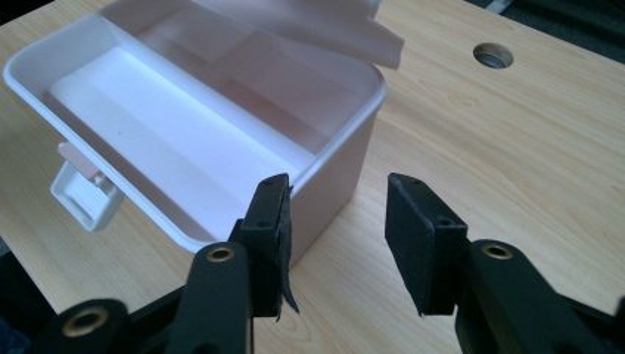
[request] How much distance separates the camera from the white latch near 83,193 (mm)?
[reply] 195 millimeters
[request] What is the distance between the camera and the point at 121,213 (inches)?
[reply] 11.8 inches
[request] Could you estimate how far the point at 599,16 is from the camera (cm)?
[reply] 144.0 centimeters
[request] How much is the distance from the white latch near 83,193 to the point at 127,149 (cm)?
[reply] 3.7 centimeters
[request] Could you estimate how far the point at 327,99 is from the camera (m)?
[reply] 0.227 meters
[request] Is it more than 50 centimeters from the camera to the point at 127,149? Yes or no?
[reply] no
